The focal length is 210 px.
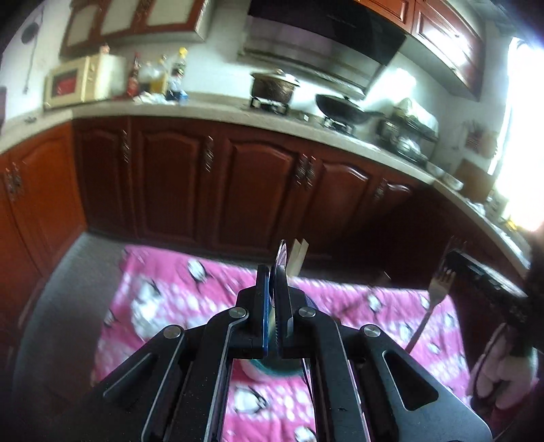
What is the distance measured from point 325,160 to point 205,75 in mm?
925

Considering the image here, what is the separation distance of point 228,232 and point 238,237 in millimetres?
56

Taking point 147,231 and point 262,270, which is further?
point 147,231

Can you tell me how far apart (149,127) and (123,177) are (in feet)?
0.937

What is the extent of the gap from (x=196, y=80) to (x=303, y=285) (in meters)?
1.309

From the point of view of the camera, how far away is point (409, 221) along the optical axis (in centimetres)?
109.7

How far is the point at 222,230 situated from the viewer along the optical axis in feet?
3.418

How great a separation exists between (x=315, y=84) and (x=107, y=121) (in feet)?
3.936

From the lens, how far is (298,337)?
6.9 centimetres

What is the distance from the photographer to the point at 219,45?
0.923 metres

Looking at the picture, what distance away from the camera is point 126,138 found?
27.87 inches

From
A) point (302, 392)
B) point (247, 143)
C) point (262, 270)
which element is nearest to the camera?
point (262, 270)

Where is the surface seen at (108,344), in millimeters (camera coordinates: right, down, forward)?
(-278, 211, 235)

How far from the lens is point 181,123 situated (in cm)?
71.8

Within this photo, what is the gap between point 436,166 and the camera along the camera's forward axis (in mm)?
1119

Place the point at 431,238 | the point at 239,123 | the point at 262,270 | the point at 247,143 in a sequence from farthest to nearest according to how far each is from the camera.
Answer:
the point at 431,238 → the point at 247,143 → the point at 239,123 → the point at 262,270

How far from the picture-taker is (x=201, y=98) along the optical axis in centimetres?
107.5

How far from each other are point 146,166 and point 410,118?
158.6 cm

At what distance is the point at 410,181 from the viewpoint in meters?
0.953

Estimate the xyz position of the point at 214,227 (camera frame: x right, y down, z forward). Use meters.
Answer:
(-0.274, 0.027, 1.028)

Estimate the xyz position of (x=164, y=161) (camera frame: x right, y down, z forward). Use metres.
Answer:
(-0.451, -0.263, 0.801)

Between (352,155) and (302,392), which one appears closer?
(302,392)

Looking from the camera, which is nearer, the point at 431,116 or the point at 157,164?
the point at 157,164
